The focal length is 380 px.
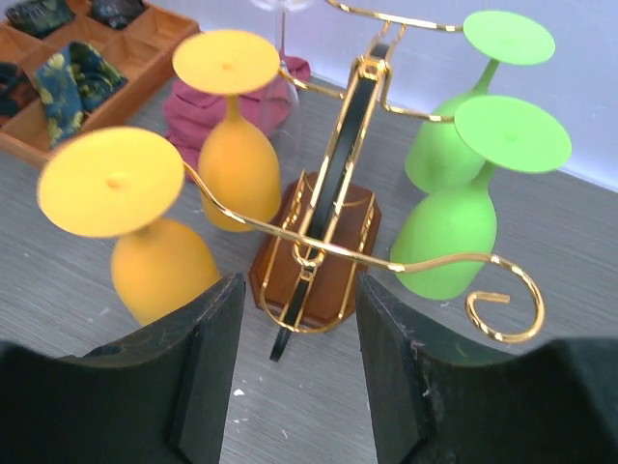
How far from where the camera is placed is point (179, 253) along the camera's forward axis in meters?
0.274

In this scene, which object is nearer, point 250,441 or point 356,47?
point 250,441

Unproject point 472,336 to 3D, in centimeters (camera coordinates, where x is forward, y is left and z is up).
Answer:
(46.3, -20.7, -12.3)

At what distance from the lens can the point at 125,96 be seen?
0.556 meters

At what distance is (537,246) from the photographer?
53.3 cm

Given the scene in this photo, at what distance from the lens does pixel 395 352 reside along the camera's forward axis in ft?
0.272

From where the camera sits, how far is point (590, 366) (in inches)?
1.31

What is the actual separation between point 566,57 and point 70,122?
0.675 meters

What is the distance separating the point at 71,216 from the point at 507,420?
0.211 metres

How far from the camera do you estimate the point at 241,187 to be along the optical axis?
0.339m

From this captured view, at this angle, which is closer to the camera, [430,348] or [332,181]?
[430,348]

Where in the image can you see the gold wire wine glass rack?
(319,275)

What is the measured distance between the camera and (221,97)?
1.937 ft

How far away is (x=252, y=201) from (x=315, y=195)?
0.144 meters

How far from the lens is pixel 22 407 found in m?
0.038

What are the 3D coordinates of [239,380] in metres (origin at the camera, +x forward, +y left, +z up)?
(0.419, 0.071, -0.159)

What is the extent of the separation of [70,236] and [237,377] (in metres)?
0.282

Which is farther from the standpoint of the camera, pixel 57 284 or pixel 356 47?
pixel 356 47
